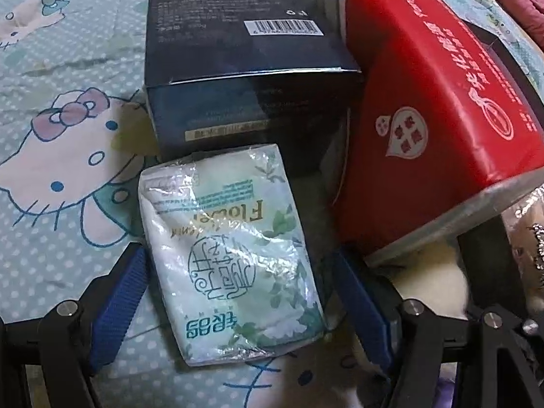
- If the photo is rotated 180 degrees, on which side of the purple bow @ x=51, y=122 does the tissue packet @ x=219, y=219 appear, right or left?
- Left
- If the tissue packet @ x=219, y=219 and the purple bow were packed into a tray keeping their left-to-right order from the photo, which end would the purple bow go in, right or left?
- Left
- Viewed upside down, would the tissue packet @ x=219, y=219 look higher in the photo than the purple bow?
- Yes
